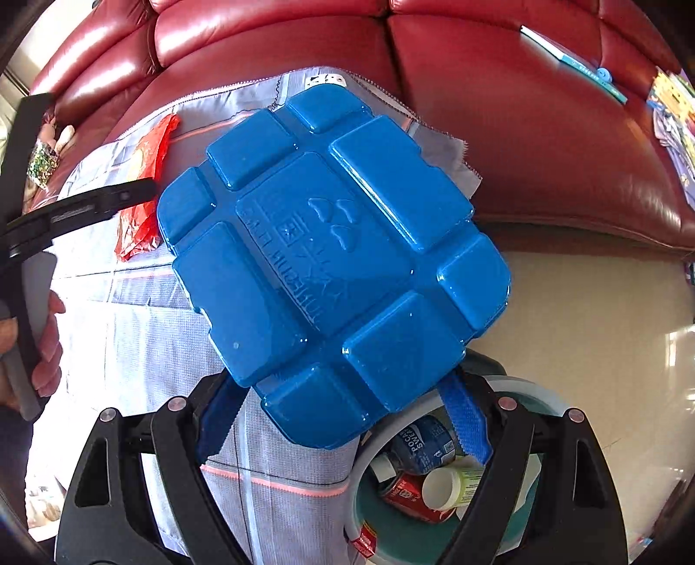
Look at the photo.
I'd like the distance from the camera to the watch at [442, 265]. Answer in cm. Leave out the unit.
Not in the image.
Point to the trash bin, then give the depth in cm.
[369, 456], 18.1 centimeters
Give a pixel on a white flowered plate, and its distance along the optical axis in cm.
White flowered plate not visible.
